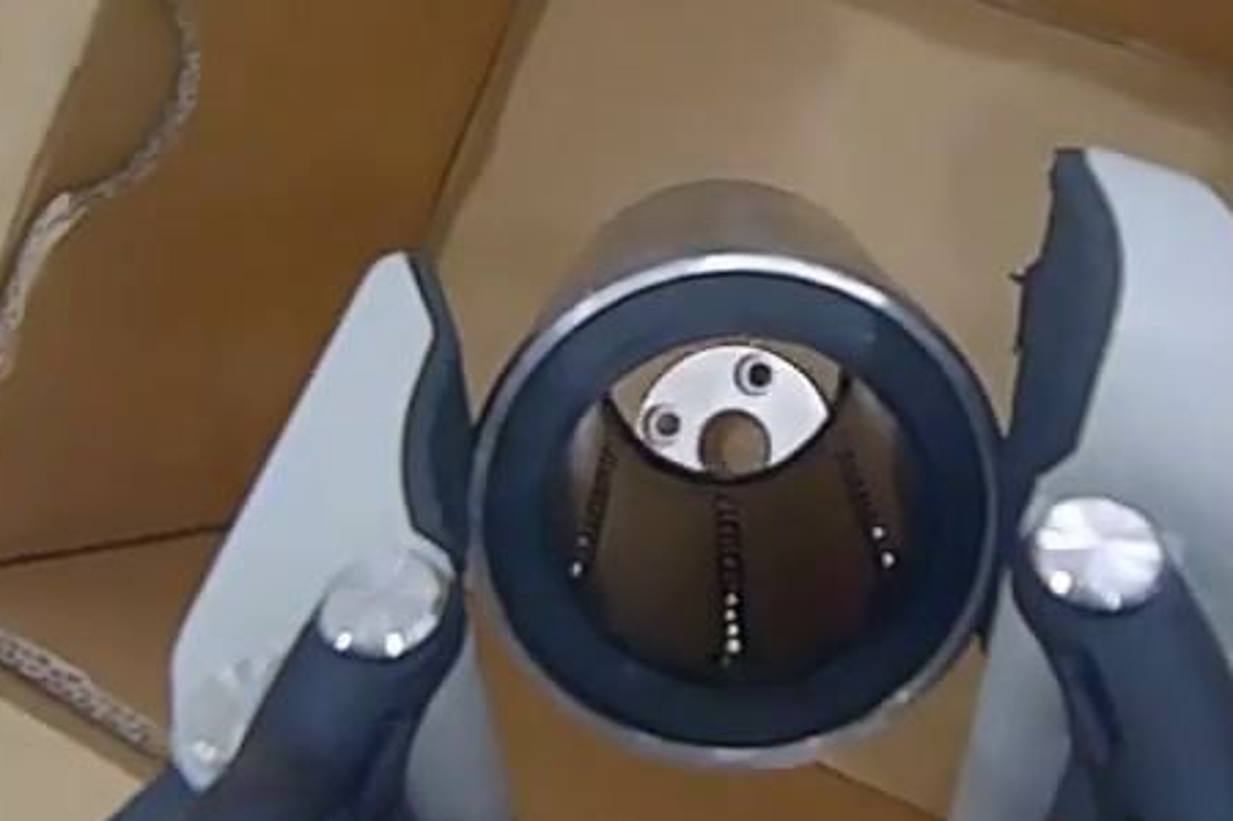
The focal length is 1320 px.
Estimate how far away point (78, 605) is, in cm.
28.3
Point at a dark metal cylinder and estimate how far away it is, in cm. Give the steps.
Position in the image: (737, 627)
Endpoints: (550, 306), (919, 690)
Span in the image = √((919 - 550)² + (690 - 306)²) = 533 px
Physical span ≈ 4.5 cm
Depth = focal length × physical span / span in the image = 1320 × 4.5 / 533 = 11.1 cm
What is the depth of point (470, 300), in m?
0.403
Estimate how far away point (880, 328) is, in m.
0.110
